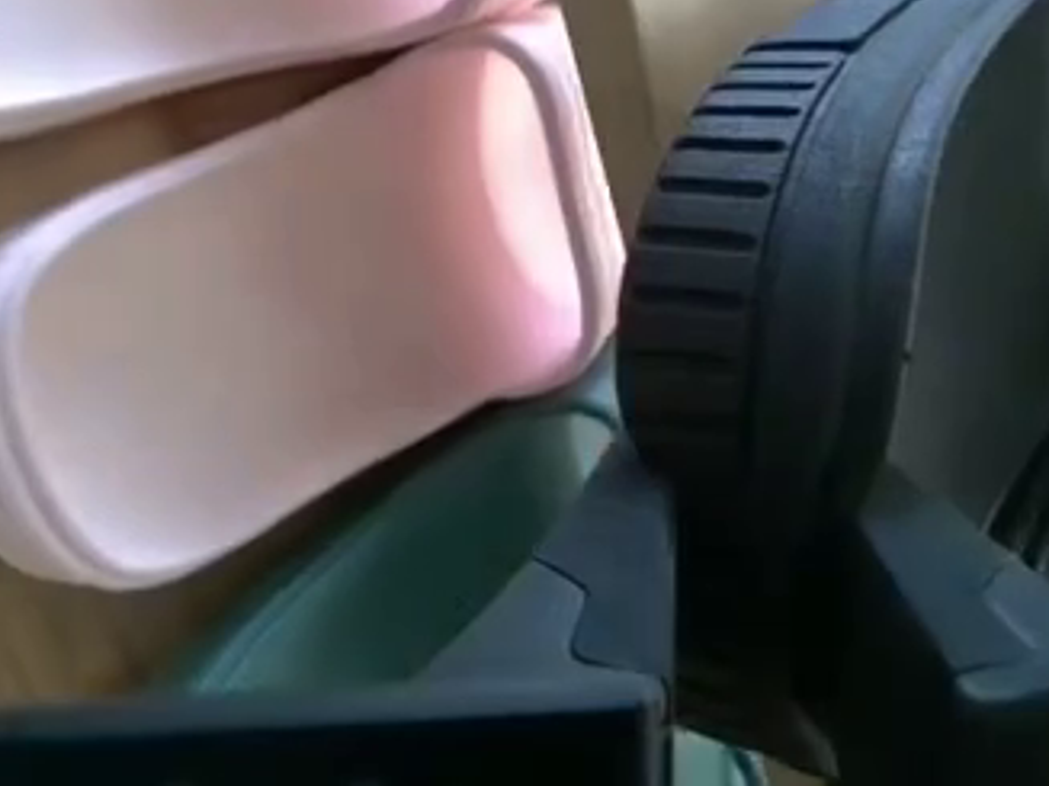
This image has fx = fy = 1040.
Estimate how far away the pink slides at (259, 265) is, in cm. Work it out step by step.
Actual size ≈ 7.9 cm
Edges: (203, 148), (358, 469)
Size in the image = sqrt((358 - 203)^2 + (469 - 148)^2) = 356 px
Depth = focal length * actual size / size in the image = 1040 * 7.9 / 356 = 23.1 cm
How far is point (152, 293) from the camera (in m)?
0.204
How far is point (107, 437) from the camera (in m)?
0.192
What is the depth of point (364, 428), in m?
0.245
